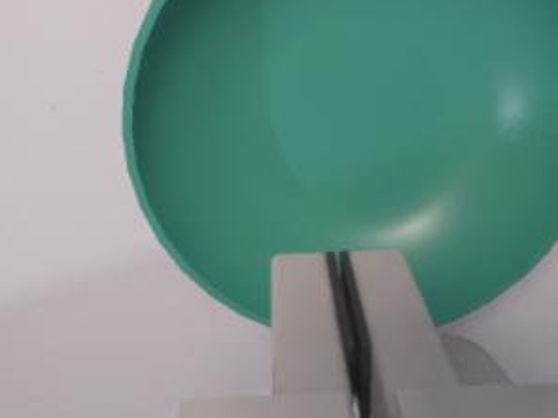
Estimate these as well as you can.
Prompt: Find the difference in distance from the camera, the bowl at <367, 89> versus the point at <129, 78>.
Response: 37 mm.

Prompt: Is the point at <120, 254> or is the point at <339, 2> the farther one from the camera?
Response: The point at <120, 254>.

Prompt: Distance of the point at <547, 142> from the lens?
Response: 215 mm.

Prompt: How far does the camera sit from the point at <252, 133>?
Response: 230 mm.

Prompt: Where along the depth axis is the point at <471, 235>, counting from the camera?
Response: 232 mm.

